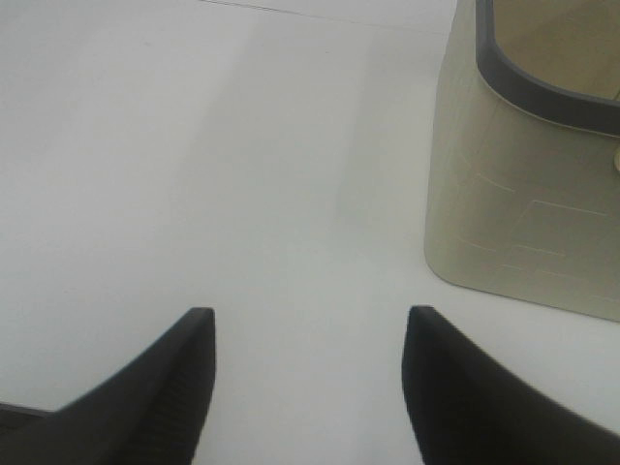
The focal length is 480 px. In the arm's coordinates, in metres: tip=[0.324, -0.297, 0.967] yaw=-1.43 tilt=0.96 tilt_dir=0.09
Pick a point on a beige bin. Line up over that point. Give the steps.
Beige bin: at (523, 203)
Where the gripper would land: below the picture
Offset right in the picture: about 0.156 m
Offset up in the picture: about 0.145 m
Picture right, in the arm's axes = (cos(yaw), sin(yaw)) = (cos(-1.43), sin(-1.43)) = (0.140, -0.990)
Picture up, in the arm's axes = (-sin(yaw), cos(yaw)) = (0.990, 0.140)
Move = offset right * picture right + offset up * picture up = 0.156 * (0.140, -0.990) + 0.145 * (0.990, 0.140) = (0.165, -0.134) m
New position = tip + move = (0.324, -0.297) + (0.165, -0.134) = (0.489, -0.431) m
Length of the move = sqrt(0.165^2 + (-0.134)^2) = 0.213 m
Lined up before the move (within 0.02 m)? 0.213 >= 0.02, so no
